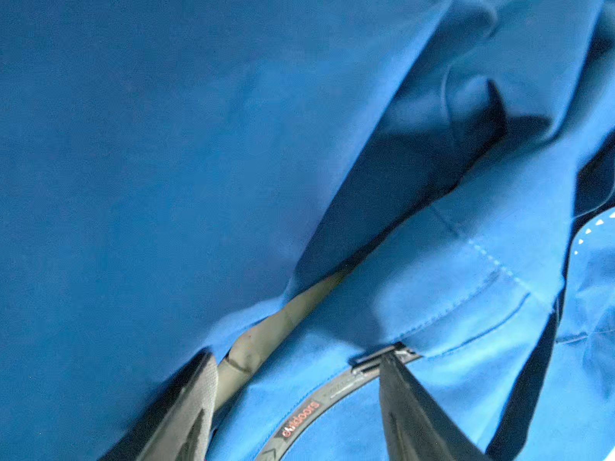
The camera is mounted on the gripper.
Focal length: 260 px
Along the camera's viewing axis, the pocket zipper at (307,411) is 0.11m out.
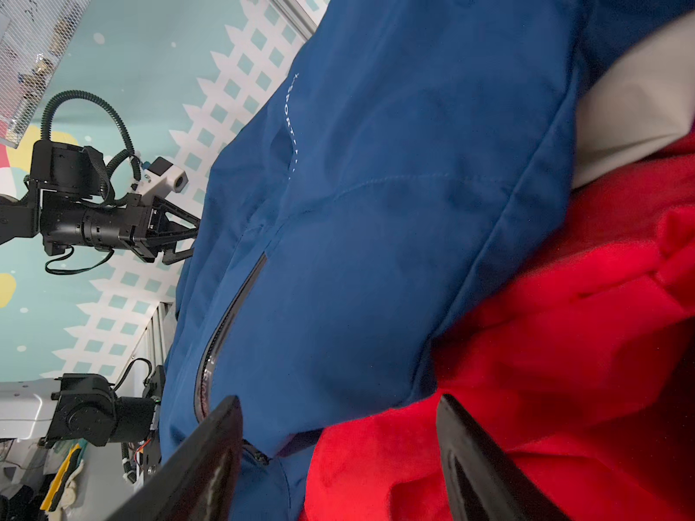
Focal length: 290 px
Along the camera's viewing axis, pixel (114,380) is 0.75m out.
